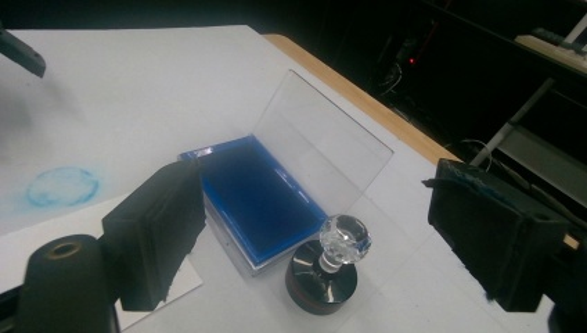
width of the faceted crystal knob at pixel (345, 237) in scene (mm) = 31
